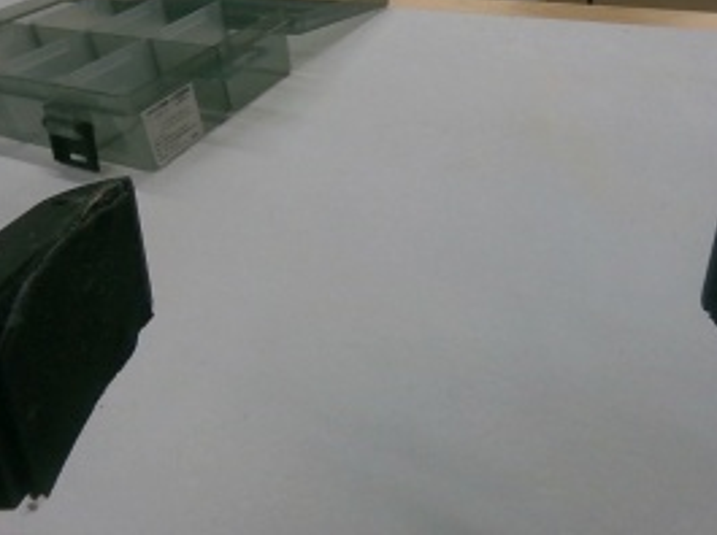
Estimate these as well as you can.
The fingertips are 7.1 centimetres off the work surface.
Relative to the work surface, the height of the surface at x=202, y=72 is 3.3 centimetres.
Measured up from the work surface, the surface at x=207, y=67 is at 3.4 centimetres.
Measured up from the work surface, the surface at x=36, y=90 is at 3.9 centimetres.
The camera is 14.3 centimetres above the work surface.
